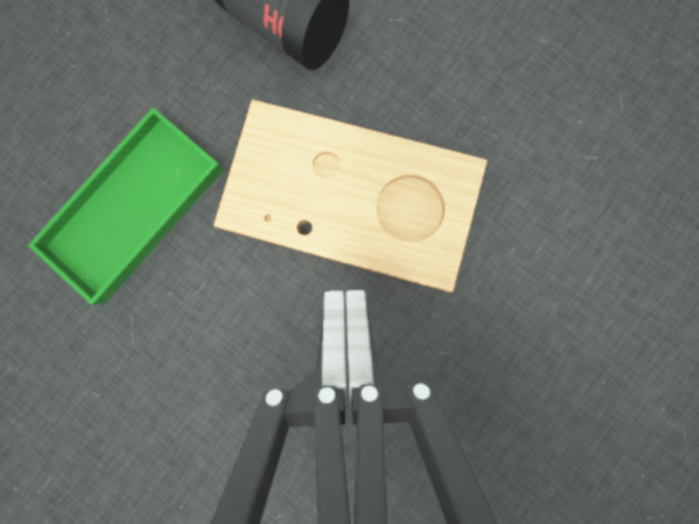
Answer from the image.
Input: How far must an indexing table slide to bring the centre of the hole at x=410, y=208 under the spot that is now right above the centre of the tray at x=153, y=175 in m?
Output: 0.177
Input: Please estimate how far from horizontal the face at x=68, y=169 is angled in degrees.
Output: 0
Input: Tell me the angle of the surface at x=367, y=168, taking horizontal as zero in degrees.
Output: 0
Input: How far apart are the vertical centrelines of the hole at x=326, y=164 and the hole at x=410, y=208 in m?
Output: 0.058
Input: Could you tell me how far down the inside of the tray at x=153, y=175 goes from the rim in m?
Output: 0.008
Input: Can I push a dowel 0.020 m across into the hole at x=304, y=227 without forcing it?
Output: no
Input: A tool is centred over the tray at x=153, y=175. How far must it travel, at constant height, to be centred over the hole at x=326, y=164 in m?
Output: 0.128
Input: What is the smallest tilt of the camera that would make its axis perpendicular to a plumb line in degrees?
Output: 86
